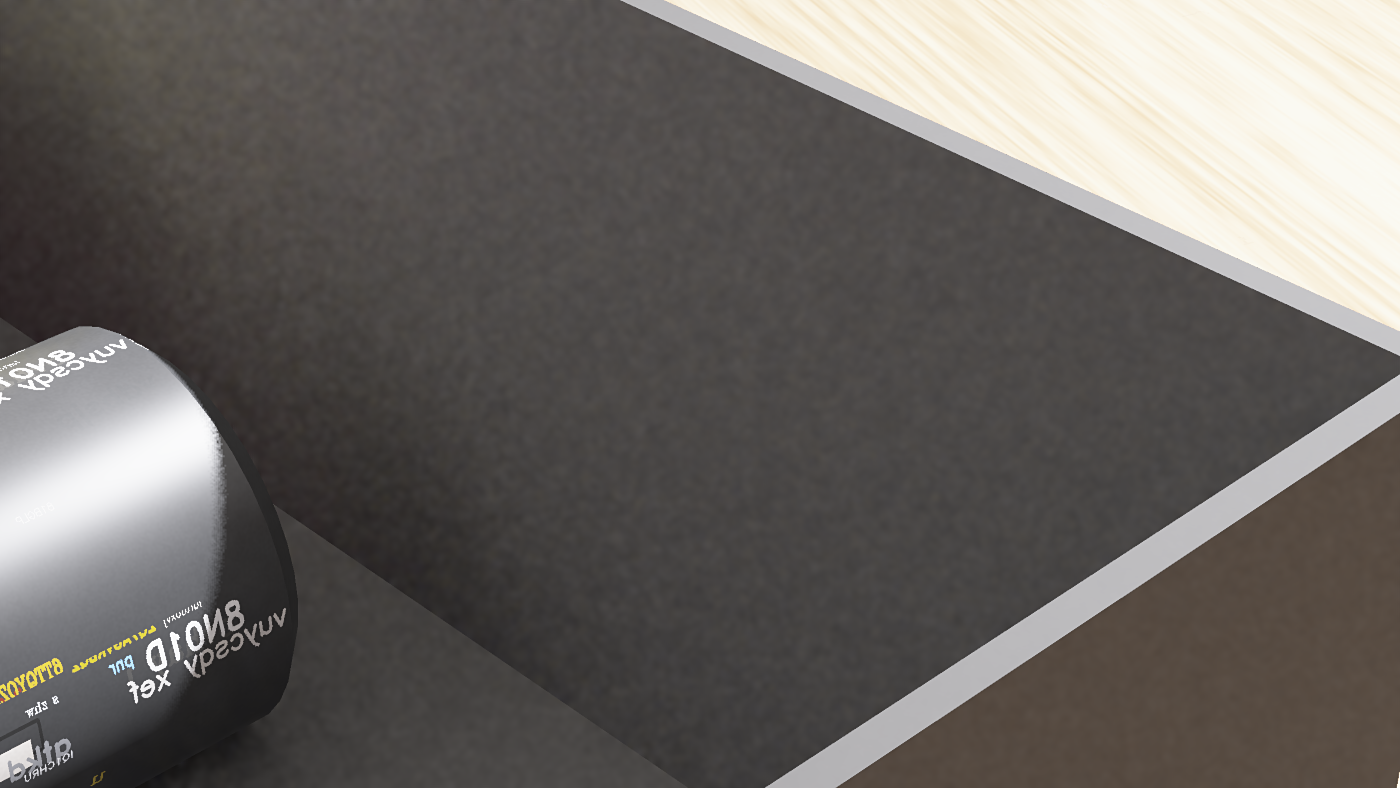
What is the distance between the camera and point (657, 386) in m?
0.53

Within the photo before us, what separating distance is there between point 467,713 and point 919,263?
17.8 centimetres

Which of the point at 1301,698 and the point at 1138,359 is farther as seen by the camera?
the point at 1138,359

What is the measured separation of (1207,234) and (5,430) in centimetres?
36.1

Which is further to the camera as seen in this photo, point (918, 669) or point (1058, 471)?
point (918, 669)

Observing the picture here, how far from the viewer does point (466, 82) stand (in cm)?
53.7

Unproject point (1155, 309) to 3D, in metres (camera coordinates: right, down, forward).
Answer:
(0.068, -0.013, 0.430)

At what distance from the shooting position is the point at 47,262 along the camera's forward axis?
69.4 centimetres

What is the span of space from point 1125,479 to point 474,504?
184 mm

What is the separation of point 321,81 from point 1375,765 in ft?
0.84

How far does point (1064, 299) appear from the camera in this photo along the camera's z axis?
1.454ft

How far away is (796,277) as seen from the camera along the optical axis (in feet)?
1.60

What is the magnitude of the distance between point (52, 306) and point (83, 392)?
0.557ft

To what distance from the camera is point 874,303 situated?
0.48m

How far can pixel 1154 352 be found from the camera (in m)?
0.43

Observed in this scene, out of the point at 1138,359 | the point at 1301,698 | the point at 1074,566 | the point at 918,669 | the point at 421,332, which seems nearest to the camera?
the point at 1301,698

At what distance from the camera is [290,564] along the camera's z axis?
1.808ft

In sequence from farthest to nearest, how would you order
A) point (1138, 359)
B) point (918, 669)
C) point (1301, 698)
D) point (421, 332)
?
point (421, 332) > point (918, 669) > point (1138, 359) > point (1301, 698)

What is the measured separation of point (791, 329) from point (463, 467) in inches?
4.66

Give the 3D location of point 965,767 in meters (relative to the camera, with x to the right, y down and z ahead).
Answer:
(0.032, 0.044, 0.341)

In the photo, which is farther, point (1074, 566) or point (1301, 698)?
point (1074, 566)

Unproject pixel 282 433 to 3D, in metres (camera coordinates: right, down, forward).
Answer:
(-0.093, 0.009, 0.641)

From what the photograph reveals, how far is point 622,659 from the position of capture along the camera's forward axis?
575mm
